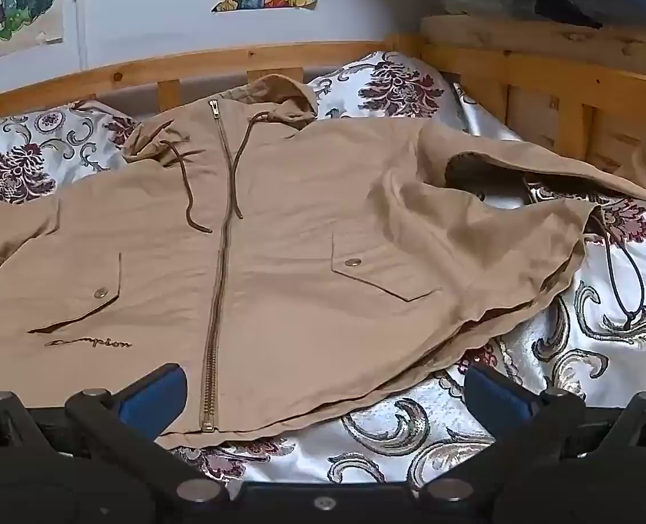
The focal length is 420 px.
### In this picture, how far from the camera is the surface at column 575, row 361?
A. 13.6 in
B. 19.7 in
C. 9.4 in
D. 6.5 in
C. 9.4 in

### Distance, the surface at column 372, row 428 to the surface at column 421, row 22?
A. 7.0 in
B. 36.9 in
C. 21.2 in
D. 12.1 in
B. 36.9 in

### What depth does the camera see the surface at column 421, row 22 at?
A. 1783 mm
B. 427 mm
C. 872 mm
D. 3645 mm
C. 872 mm

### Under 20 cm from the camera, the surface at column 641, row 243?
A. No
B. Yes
A. No

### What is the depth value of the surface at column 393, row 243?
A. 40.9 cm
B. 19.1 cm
A. 40.9 cm

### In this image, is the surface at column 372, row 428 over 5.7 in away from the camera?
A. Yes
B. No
A. Yes

